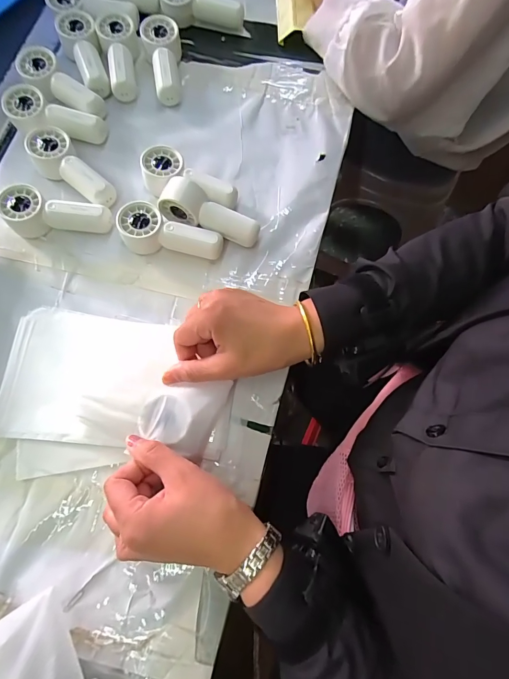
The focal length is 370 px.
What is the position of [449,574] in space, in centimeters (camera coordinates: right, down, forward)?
(9.0, 10.8, 17.0)

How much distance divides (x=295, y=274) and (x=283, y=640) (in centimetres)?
32.4

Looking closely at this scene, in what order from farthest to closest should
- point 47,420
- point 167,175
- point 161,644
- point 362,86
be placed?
point 362,86, point 167,175, point 47,420, point 161,644

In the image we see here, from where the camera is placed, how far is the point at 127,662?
31.1cm

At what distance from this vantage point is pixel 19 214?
0.392 meters

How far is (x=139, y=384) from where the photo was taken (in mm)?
344

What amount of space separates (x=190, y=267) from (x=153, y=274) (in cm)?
4.1

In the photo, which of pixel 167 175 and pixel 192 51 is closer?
pixel 167 175

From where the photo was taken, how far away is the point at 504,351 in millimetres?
198

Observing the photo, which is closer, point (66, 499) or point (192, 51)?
point (66, 499)

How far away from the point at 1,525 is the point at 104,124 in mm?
445

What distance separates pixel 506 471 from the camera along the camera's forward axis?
0.178 m

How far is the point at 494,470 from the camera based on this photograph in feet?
0.595

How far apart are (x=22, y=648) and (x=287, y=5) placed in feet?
2.525

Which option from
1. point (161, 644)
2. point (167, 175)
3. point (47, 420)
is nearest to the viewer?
point (161, 644)

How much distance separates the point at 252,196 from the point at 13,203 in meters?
0.259

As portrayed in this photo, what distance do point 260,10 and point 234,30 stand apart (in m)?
0.060

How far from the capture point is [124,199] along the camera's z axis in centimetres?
44.2

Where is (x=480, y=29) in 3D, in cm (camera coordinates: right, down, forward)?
(24.2, -33.1, 39.5)

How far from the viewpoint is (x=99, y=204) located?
16.14 inches

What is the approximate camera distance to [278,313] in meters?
0.329

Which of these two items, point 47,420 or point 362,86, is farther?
point 362,86

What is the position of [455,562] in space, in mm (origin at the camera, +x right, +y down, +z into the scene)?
(93, 103, 170)
